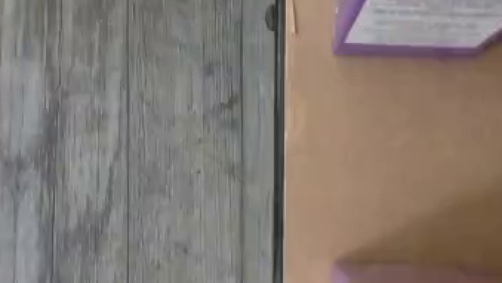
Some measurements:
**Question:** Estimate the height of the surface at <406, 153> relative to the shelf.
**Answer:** 0 mm

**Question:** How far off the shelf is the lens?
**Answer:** 301 mm

